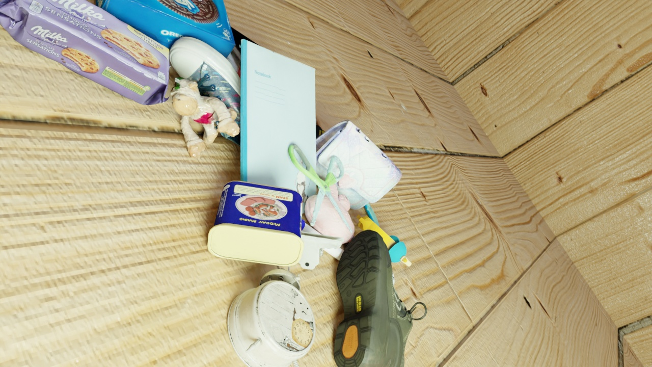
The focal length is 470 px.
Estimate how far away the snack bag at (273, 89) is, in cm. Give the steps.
Edges: (247, 40), (247, 139)
Real size across the line of sight ≈ 18.4 cm
Size in pixels = 139 - 40 = 99 px
Depth = focal length * real size / size in pixels = 470 * 18.4 / 99 = 87.4 cm
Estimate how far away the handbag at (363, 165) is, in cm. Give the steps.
Edges: (323, 133), (382, 197)
Real size across the line of sight ≈ 16.1 cm
Size in pixels = sqrt((382 - 323)^2 + (197 - 133)^2) = 87 px
Depth = focal length * real size / size in pixels = 470 * 16.1 / 87 = 87.0 cm
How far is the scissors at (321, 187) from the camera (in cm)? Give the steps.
Edges: (290, 144), (351, 231)
Real size across the line of sight ≈ 17.1 cm
Size in pixels = sqrt((351 - 290)^2 + (231 - 144)^2) = 106 px
Depth = focal length * real size / size in pixels = 470 * 17.1 / 106 = 75.8 cm
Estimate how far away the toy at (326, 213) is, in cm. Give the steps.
Edges: (312, 195), (348, 241)
Real size across the line of sight ≈ 10.0 cm
Size in pixels = sqrt((348 - 312)^2 + (241 - 195)^2) = 58 px
Depth = focal length * real size / size in pixels = 470 * 10.0 / 58 = 81.0 cm
